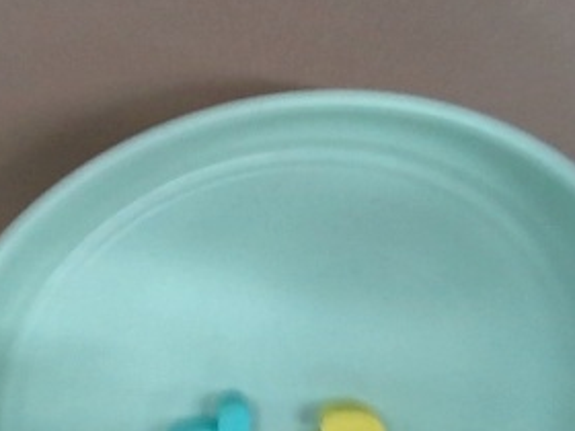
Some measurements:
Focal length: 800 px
(1) What's the depth of the point at (85, 358) in this frame? Give it in cm.
Solution: I'd estimate 20.3 cm.
(2) Quick one: depth of the green plate at (72, 304)? Give it in cm.
Solution: Its depth is about 19.6 cm.
(3) Looking at this photo, what's the depth of the point at (325, 185)? Give it in cm.
Solution: Roughly 19.6 cm from the viewpoint.
(4) Depth of the point at (563, 37) from the viewer? Give it in cm.
Solution: The depth is 20.7 cm.
